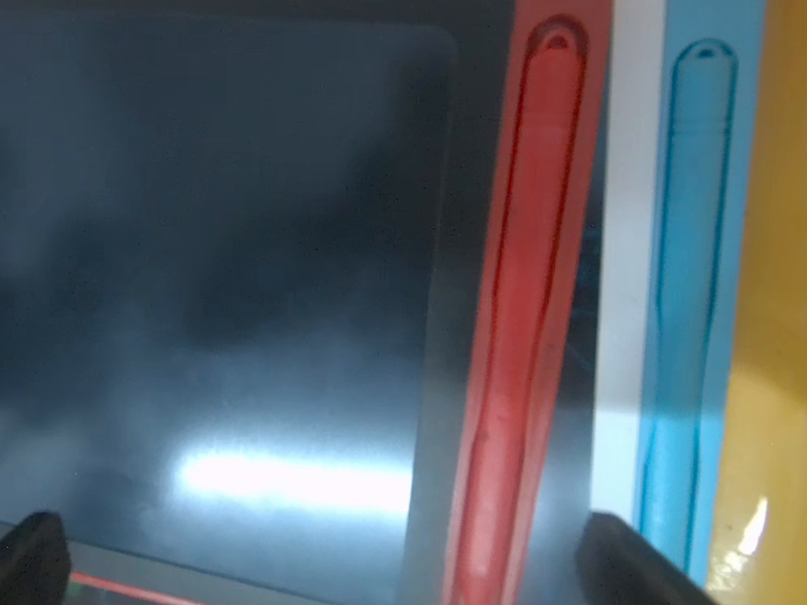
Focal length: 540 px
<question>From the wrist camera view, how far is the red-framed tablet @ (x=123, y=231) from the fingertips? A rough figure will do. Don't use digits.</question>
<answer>Three inches.</answer>
